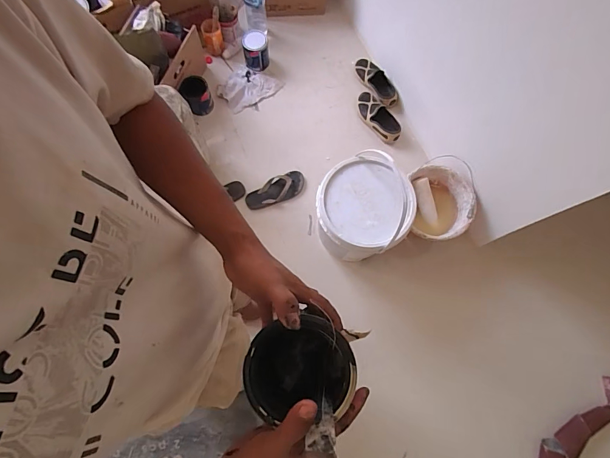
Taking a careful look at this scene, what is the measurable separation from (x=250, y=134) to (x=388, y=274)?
82.5cm

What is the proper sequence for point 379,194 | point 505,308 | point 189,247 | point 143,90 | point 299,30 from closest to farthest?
point 143,90, point 189,247, point 379,194, point 505,308, point 299,30

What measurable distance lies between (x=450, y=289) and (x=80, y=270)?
4.583 ft

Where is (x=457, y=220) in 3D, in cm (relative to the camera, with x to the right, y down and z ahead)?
(54.7, -2.9, 132.2)

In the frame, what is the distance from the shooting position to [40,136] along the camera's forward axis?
8.27 inches

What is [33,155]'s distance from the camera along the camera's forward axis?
0.204 meters

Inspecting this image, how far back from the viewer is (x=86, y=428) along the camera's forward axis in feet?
0.837

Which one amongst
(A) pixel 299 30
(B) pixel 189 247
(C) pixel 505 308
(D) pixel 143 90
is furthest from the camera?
(A) pixel 299 30

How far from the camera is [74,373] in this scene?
24.4 cm

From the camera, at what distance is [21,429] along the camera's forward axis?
0.205 m

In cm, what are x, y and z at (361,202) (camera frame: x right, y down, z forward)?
(17.9, -8.4, 116.8)

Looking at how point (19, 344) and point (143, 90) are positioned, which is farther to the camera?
point (143, 90)

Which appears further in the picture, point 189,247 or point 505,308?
point 505,308

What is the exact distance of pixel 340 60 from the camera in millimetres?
1642

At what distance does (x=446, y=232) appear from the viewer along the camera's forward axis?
131.5cm

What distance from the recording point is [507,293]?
1.358 m

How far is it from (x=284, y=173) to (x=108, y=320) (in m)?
1.270

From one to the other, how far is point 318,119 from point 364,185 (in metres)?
0.548

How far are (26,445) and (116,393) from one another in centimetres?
7.7

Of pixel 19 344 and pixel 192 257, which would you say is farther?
pixel 192 257

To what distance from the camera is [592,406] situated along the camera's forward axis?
1281 mm

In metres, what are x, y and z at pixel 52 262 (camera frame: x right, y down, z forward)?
(-0.150, 0.020, 0.214)

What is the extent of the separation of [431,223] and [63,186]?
4.268ft
